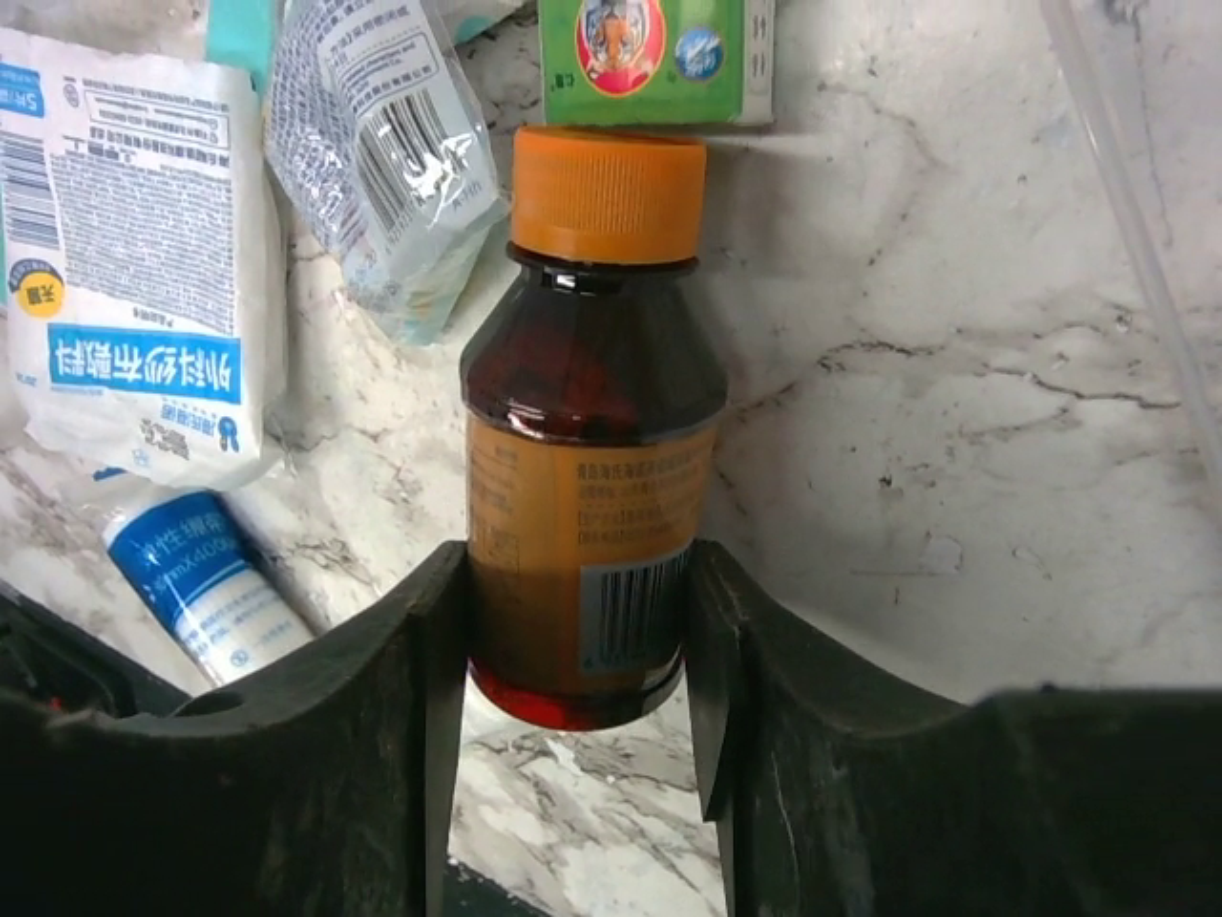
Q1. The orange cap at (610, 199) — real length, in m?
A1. 0.027 m

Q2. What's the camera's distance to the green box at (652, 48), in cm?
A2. 10.5 cm

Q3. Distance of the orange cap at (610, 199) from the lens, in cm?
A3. 10.1 cm

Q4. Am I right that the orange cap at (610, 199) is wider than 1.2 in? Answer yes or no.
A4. No

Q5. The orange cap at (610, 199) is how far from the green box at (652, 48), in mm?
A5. 24 mm

